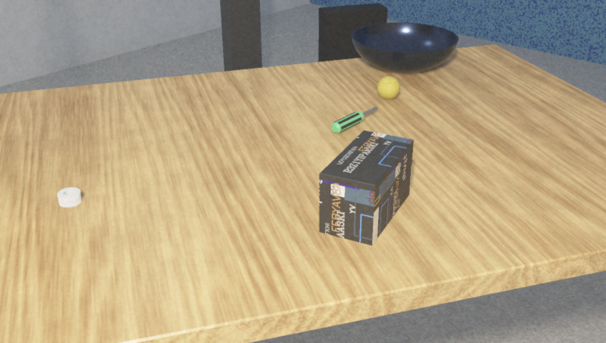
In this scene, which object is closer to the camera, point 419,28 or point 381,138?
point 381,138

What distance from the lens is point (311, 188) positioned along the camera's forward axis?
0.861 m

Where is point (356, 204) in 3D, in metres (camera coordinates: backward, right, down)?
(-0.729, 0.057, 0.035)

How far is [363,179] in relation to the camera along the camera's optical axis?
28.38 inches

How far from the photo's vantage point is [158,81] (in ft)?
4.000

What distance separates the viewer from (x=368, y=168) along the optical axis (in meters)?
0.741

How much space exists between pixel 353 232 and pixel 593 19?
3753 mm

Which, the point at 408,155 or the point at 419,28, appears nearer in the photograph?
the point at 408,155

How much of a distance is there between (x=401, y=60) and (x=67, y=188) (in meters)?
0.616

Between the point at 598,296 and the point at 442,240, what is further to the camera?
the point at 598,296

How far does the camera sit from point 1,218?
80.0cm

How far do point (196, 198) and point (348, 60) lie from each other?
581 millimetres

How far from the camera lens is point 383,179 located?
73.1 centimetres

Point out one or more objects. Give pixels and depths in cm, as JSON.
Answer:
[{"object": "gear", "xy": [69, 197], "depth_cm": 81.7}, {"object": "box", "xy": [365, 186], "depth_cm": 71.4}]

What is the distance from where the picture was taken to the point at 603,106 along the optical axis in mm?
1098

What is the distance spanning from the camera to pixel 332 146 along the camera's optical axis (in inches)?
38.25

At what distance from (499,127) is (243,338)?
565 millimetres

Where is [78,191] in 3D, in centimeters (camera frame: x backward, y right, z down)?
(-82.7, -27.1, 2.5)
